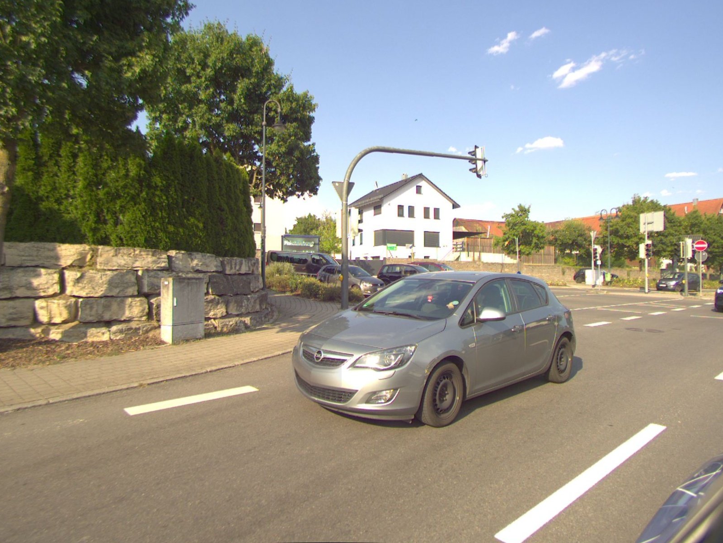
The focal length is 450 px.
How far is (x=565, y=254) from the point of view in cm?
6297

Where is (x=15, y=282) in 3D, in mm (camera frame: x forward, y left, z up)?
(7439, 6044, -188)

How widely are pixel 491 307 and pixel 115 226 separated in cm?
775

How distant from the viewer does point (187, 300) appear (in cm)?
835

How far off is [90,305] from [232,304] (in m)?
3.00

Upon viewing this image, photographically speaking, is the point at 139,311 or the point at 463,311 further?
the point at 139,311

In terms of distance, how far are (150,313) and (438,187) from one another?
4978 cm

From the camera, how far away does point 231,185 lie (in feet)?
36.7

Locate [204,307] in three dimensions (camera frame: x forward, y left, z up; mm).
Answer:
(8685, 3119, -694)

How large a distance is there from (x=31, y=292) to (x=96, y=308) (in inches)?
43.3

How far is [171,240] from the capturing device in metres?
9.49

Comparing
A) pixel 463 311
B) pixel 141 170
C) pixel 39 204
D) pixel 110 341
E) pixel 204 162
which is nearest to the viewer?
pixel 463 311

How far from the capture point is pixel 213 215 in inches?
413

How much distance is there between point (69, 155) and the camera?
8.59 m

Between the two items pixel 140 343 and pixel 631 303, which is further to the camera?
pixel 631 303

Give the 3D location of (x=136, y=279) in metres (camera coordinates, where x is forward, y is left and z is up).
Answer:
(8.76, 4.54, -0.17)

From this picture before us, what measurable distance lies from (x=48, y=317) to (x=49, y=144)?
11.1 feet

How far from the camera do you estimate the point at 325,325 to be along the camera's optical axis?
5030 mm

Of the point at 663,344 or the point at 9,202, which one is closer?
the point at 9,202

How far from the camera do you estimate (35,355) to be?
6.53 m

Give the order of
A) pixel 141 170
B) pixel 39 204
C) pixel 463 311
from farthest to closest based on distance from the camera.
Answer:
pixel 141 170 → pixel 39 204 → pixel 463 311

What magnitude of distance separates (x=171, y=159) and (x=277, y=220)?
36690mm

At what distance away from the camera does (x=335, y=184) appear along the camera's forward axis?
1527 cm
